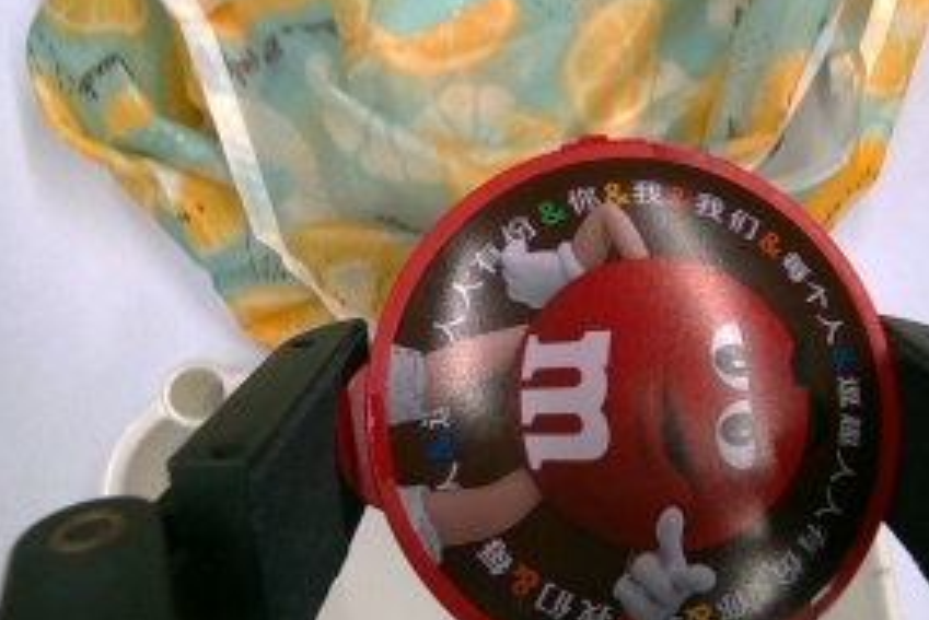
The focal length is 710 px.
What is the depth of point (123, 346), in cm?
20.3
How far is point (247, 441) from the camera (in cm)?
6.6
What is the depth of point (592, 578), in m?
0.080
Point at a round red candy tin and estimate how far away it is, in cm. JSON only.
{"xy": [631, 411], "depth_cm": 8.0}
